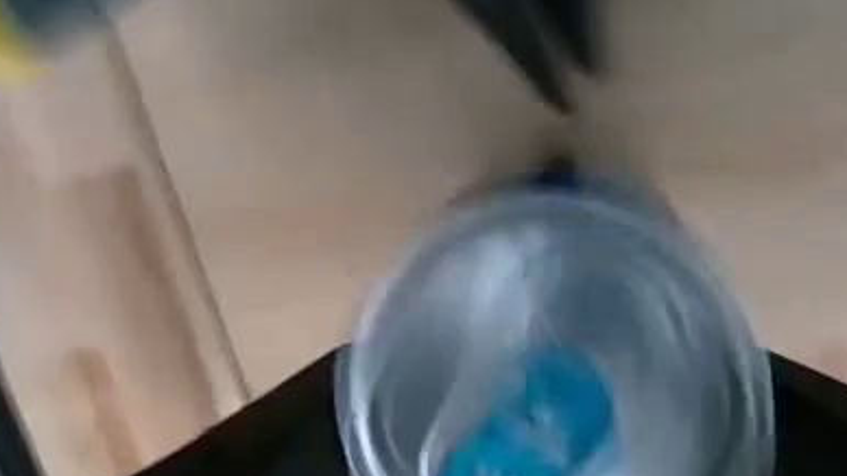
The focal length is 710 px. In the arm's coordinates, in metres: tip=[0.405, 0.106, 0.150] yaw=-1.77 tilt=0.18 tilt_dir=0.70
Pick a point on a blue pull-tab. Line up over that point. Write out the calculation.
Blue pull-tab: at (507, 470)
Where the gripper would land: (572, 370)
Error right in the picture ≈ -0.007 m
Error up in the picture ≈ 0.000 m
Picture right, in the arm's axes = (cos(yaw), sin(yaw)) = (cos(-1.77), sin(-1.77)) = (-0.198, -0.980)
Picture up, in the arm's axes = (-sin(yaw), cos(yaw)) = (0.980, -0.198)
Move = error right × picture right + error up × picture up = -0.007 × (-0.198, -0.980) + 0.000 × (0.980, -0.198) = (0.001, 0.007) m
New position = tip + move = (0.405, 0.106) + (0.001, 0.007) = (0.406, 0.113) m
Length of the move = √(0.001² + 0.007²) = 0.007 m
Lined up to begin with (within 0.02 m)? 0.007 < 0.02, so yes
